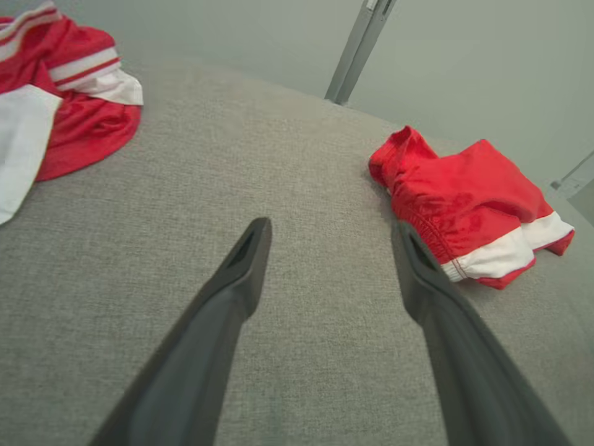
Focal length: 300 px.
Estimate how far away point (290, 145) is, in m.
0.30
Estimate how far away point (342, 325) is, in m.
0.20
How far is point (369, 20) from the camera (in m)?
0.65
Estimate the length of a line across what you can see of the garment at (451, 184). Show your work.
Physical span ≈ 17.1 cm
Endpoints: (402, 129), (526, 269)
Apparent span = √((526 − 402)² + (269 − 129)²) = 187 px
